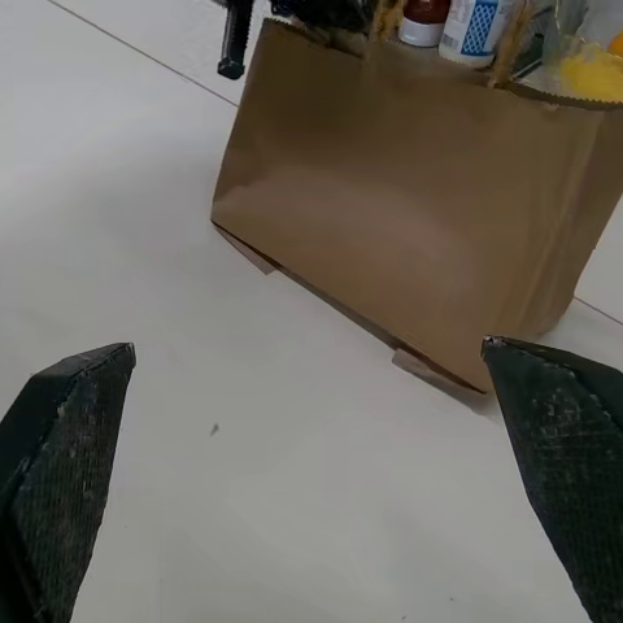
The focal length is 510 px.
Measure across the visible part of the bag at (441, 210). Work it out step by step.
Real size ≈ 21.0 cm
Edges: (226, 147), (591, 254)
Apparent size = √((591 − 226)² + (254 − 147)²) = 380 px
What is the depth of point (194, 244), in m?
0.334
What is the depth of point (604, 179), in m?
0.226
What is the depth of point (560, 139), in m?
0.214
